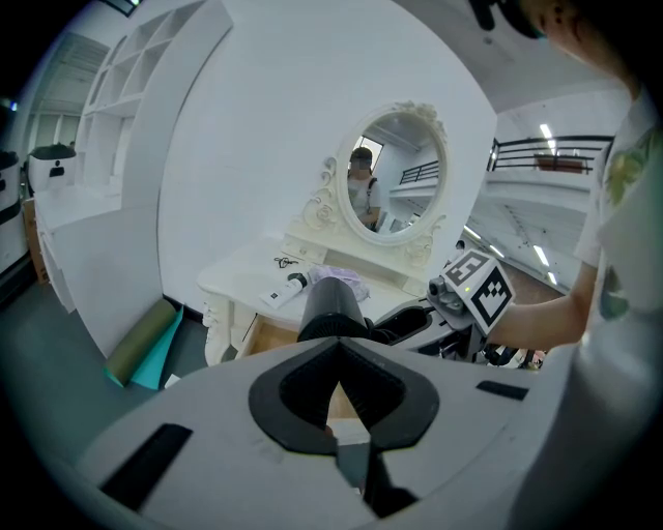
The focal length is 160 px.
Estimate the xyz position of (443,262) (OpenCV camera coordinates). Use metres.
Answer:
(0.616, -0.007, 0.767)

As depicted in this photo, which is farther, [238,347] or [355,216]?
[355,216]

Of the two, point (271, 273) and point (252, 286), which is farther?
point (271, 273)

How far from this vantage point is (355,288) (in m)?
0.424

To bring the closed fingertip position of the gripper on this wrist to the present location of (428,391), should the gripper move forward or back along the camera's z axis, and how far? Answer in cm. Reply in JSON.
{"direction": "back", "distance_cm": 6.7}

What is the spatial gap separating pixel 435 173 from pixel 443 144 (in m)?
0.149

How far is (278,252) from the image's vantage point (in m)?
0.566

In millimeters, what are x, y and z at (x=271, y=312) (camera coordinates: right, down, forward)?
(-128, 102, 307)

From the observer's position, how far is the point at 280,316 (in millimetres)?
311

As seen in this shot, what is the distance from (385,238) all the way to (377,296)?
0.292 m

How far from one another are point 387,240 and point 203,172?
0.946 m

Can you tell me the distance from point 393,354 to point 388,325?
15.6 cm

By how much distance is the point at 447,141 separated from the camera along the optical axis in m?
0.522

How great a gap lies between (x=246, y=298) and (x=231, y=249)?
529mm

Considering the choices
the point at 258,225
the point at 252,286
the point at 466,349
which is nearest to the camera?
the point at 466,349

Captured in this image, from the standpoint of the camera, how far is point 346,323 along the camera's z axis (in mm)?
125

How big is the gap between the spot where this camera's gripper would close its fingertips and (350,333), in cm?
1.8

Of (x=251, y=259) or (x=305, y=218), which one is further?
(x=305, y=218)

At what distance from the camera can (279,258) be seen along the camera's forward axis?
520mm

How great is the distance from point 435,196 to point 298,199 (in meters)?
0.648

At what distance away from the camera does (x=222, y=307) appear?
1.108ft

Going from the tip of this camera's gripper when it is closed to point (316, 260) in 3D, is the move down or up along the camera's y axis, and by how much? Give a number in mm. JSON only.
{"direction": "up", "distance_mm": 66}

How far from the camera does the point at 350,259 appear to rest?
626 millimetres

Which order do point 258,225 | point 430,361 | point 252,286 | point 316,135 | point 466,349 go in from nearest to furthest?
point 430,361, point 466,349, point 252,286, point 316,135, point 258,225

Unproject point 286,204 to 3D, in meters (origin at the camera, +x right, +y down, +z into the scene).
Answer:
(-0.206, -0.262, 0.649)

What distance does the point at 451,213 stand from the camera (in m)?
0.665

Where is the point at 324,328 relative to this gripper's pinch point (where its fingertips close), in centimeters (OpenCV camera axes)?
(-1.5, 0.1, 1.4)
